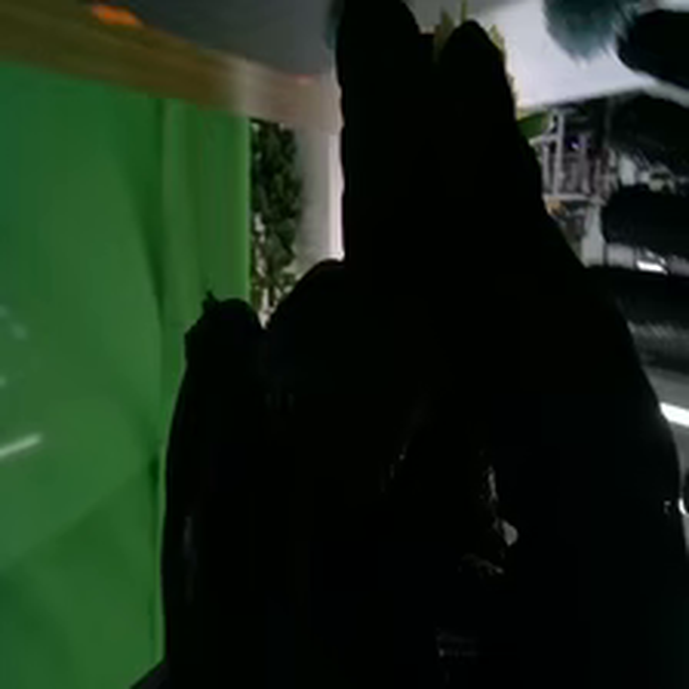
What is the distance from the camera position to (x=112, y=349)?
3.268ft

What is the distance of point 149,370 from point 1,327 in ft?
1.15

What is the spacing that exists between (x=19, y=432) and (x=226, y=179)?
73.3 cm

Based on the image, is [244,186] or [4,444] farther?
[244,186]

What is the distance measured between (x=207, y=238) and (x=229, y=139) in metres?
0.23

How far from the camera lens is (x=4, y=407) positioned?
803mm

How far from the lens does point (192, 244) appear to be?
3.928ft

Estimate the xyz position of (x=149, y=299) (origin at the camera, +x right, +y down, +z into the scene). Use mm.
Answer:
(-622, -74, 1081)

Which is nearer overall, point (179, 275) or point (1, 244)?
point (1, 244)

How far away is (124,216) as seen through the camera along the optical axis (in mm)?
1008

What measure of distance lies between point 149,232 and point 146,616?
68.7 cm

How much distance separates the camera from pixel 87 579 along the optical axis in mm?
962

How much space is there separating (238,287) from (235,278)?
0.99 inches

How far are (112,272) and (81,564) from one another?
1.518 feet

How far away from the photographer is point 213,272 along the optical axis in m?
1.27

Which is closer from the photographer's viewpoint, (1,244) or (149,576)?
(1,244)

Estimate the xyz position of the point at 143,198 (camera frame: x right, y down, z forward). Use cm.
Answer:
(-62.4, -24.6, 105.1)

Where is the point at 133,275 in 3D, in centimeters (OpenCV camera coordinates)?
(-64.3, -11.3, 103.7)

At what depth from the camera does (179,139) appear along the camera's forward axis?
114.2cm

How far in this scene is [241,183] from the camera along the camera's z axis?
134.9 centimetres

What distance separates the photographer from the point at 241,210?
135.5 cm
